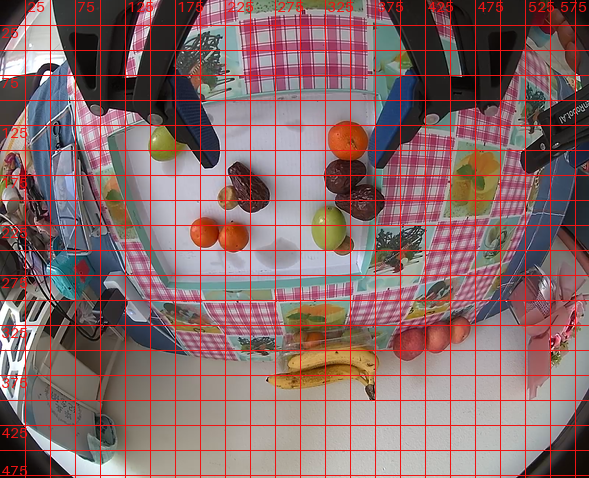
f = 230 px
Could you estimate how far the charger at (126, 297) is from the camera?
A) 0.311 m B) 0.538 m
A

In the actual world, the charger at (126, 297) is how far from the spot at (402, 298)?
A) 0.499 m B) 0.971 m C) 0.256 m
A

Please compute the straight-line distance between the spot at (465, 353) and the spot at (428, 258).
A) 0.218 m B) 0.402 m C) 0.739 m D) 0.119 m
B

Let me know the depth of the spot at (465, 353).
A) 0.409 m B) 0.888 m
A

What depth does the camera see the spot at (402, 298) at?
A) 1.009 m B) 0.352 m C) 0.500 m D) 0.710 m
B

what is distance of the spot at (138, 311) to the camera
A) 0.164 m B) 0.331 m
B

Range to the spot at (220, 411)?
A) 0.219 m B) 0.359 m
B

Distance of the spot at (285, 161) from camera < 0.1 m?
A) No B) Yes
A

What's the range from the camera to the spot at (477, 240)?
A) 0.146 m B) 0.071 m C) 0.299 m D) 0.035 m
C

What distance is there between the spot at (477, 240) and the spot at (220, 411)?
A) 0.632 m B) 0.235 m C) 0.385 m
A

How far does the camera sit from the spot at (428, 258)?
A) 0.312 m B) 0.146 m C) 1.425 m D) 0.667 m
A

